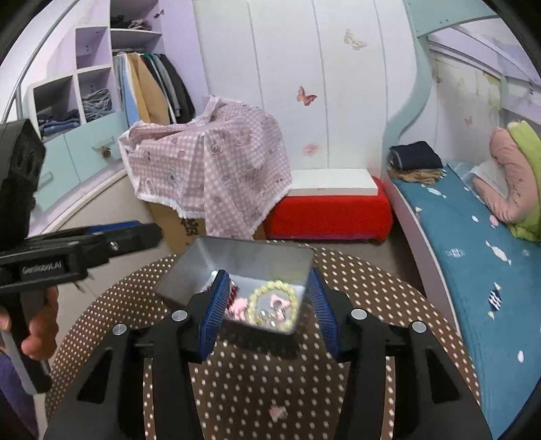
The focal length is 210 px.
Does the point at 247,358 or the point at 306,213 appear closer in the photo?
the point at 247,358

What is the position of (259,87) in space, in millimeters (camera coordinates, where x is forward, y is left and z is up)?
(1127, 44, 875)

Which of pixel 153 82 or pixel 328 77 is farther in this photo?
pixel 328 77

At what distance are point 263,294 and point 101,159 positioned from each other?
3.143 feet

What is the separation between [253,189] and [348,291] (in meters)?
0.81

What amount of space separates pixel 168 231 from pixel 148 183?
0.29 m

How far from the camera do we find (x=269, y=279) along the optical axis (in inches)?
9.98

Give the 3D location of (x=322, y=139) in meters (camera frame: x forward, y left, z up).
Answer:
(1.259, -0.362, 0.559)

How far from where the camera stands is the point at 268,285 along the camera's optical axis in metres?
0.25

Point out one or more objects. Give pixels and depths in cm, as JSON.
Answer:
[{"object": "metal tin", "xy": [237, 257], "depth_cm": 24.6}, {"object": "wardrobe wall", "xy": [287, 85], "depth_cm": 108.6}]

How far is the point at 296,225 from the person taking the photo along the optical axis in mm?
1247

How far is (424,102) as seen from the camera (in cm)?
87.2

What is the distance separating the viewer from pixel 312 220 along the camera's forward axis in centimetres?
120.1

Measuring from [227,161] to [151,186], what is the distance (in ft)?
1.17

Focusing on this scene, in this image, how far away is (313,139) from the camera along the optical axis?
49.97 inches

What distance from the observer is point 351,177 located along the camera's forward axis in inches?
47.26

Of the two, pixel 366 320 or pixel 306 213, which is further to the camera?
pixel 306 213

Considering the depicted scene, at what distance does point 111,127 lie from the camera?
0.72 m
